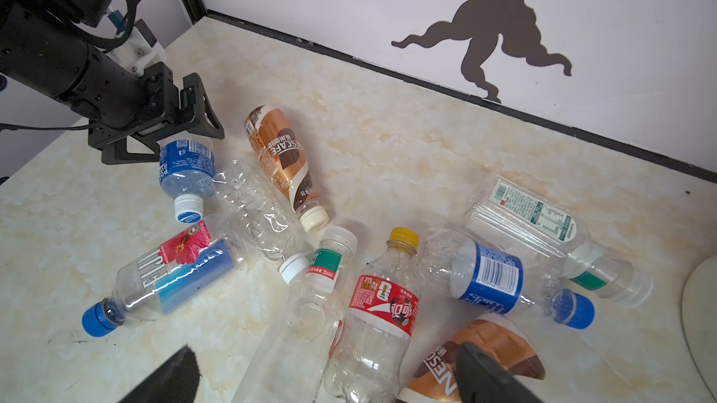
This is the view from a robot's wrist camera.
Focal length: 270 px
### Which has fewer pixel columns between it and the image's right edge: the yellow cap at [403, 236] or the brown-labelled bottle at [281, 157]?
the yellow cap

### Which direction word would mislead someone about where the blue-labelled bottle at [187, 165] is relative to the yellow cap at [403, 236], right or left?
right

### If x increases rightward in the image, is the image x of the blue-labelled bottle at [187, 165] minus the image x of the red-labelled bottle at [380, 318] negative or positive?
negative

